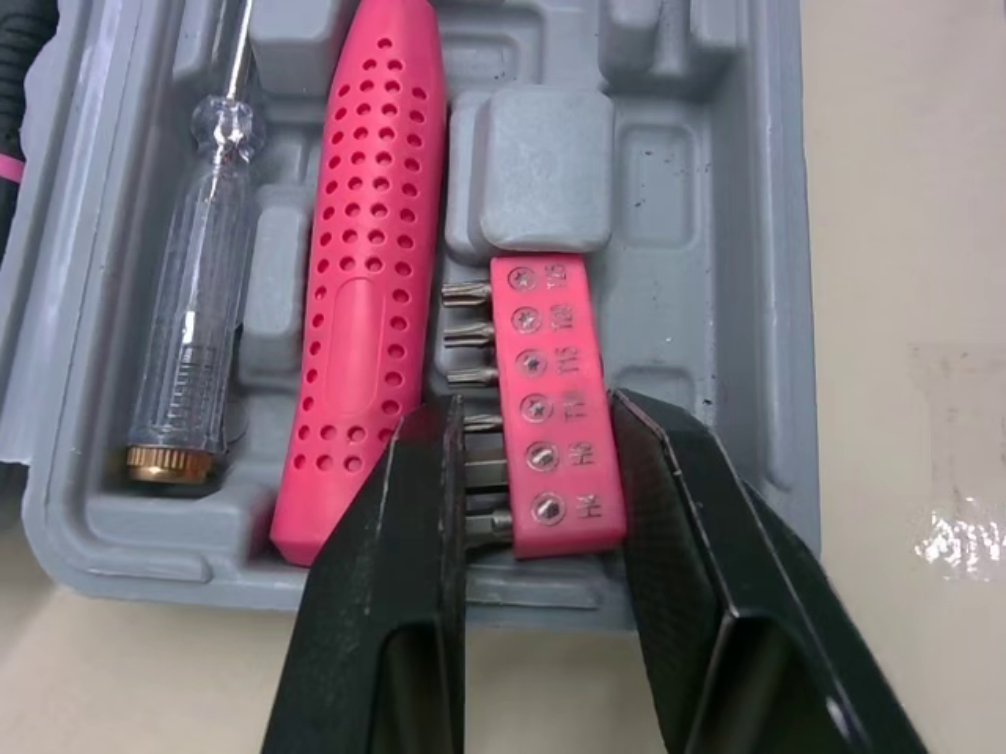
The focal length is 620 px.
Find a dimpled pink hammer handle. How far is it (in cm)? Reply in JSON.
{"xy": [370, 313], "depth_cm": 10.0}
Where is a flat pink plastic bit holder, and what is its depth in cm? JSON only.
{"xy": [558, 410], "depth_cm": 9.6}
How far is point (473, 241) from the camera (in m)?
0.11
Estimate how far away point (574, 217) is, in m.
0.10
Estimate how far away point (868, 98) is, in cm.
12.4
